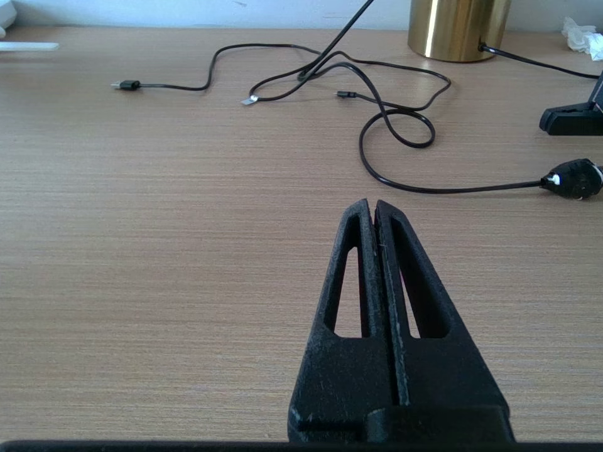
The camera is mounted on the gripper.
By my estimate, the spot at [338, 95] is 41.3 cm from the camera.
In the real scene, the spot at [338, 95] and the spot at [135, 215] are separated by 22.7 cm, point to point.
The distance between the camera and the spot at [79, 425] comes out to 20.6 cm.
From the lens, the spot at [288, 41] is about 52.6 cm away.
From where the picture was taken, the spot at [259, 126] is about 38.7 cm away.
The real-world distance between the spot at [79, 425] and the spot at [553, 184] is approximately 33.7 cm.
